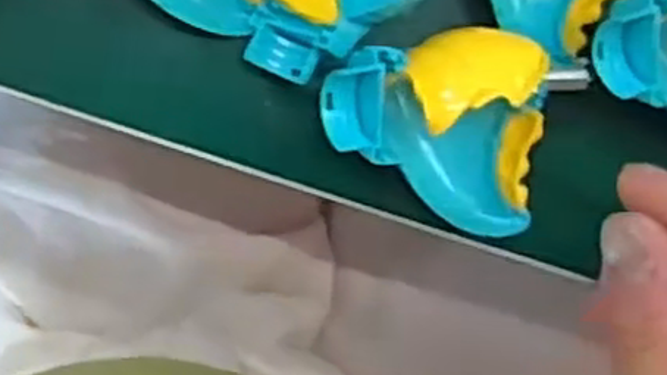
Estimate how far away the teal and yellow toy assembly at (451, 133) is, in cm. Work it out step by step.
Opposite edges: (320, 121), (545, 121)
True span ~ 6.2 cm
Span in the image = 545 - 320 = 225 px
Focal length ~ 1010 px
Depth = focal length * true span / span in the image = 1010 * 6.2 / 225 = 27.8 cm
